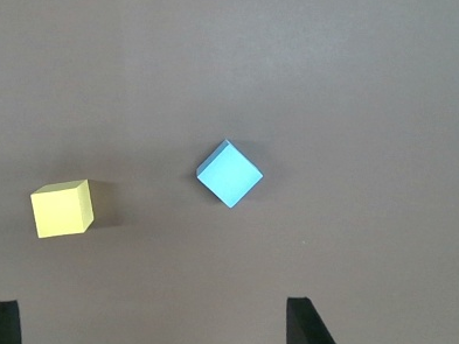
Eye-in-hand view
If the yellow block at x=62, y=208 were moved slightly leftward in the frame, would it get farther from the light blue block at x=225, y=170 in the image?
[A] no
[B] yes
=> [B] yes
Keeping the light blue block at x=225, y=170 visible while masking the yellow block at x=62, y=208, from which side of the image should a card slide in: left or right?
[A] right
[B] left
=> [B] left
